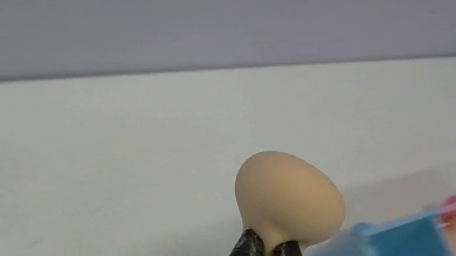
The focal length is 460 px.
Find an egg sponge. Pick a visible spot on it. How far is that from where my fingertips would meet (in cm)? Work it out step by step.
Where the fingertips would meet: at (271, 247), depth ≈ 14.9 cm
Egg sponge: at (288, 192), depth ≈ 13.4 cm
Ahead = object depth - fingertip depth = 13.4 - 14.9 = -1.5 cm
Right of the fingertips ≈ 0.6 cm
Down from the fingertips ≈ -1.8 cm
Straight-line distance = sqrt(ahead^2 + right^2 + down^2) = sqrt((-1.5)^2 + 0.6^2 + (-1.8)^2) = 2.4 cm
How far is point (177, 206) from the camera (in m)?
0.308
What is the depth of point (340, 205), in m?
0.143
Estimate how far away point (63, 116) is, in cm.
29.4
